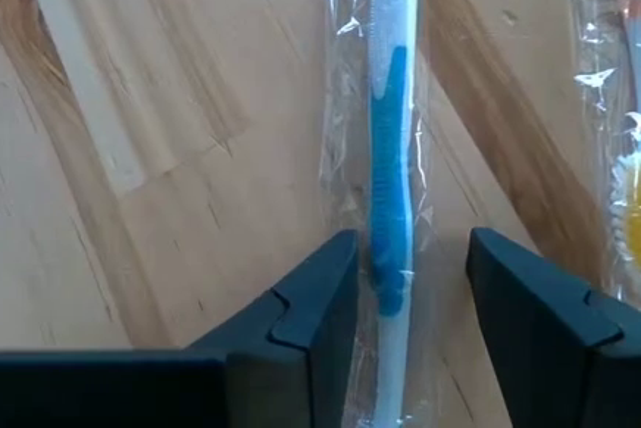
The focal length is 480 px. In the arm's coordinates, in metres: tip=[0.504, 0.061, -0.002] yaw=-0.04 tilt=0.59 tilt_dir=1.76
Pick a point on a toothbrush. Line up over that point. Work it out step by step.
Toothbrush: pixel (402, 11)
Going straight down, the gripper lands at: (423, 243)
Offset right in the image ≈ -0.004 m
Offset up in the image ≈ 0.053 m
Image right, in the arm's axes = (cos(yaw), sin(yaw)) = (cos(-0.04), sin(-0.04)) = (0.999, -0.040)
Image up, in the arm's axes = (-sin(yaw), cos(yaw)) = (0.040, 0.999)
Move = offset right × image right + offset up × image up = -0.004 × (0.999, -0.040) + 0.053 × (0.040, 0.999) = (-0.002, 0.053) m
Target = tip + move = (0.504, 0.061) + (-0.002, 0.053) = (0.502, 0.114) m
Distance to move = √((-0.002)² + 0.053²) = 0.053 m
Lined up before moving (within 0.02 m)? 0.053 ≥ 0.02, so no
